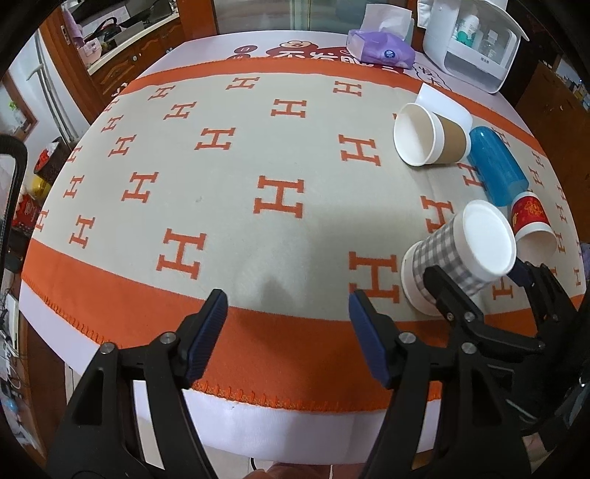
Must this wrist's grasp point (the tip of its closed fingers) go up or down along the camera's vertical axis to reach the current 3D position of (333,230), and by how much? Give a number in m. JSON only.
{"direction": "up", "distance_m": 0.039}

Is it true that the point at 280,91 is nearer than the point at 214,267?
No

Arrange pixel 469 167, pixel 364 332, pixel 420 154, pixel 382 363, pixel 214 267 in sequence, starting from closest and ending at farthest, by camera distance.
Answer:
pixel 382 363
pixel 364 332
pixel 214 267
pixel 420 154
pixel 469 167

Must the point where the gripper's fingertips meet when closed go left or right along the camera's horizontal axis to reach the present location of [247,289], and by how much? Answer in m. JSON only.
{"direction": "left", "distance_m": 0.034}

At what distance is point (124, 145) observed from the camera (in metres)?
0.266

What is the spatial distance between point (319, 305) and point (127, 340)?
0.182m

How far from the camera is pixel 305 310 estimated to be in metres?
0.172

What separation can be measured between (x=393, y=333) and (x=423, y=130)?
0.224 meters

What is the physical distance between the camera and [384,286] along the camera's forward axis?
0.179 metres

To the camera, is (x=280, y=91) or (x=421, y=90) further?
(x=280, y=91)

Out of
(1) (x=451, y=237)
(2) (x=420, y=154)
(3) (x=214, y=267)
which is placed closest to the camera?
(1) (x=451, y=237)

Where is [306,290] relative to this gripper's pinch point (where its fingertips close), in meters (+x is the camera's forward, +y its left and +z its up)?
(0.049, -0.014, -0.010)

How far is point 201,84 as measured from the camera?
0.327 meters

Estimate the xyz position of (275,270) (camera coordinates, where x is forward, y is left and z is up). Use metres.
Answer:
(0.187, 0.012, -0.029)

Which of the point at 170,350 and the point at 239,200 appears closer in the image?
the point at 170,350

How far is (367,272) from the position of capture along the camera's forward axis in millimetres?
185

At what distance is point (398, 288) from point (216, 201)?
189 millimetres

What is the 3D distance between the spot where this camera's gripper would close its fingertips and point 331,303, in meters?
0.059

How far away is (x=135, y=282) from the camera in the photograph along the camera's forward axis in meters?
0.180

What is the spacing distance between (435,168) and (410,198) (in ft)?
0.240

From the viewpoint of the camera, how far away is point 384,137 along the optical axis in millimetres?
256

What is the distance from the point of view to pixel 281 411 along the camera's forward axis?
5.41 inches

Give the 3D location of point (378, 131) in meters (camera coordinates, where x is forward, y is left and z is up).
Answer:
(0.261, -0.117, 0.136)

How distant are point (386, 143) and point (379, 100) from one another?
0.111m

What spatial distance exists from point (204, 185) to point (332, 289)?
0.165 m

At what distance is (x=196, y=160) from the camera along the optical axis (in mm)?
240

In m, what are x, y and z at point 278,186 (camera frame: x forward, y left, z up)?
(0.222, 0.012, 0.049)
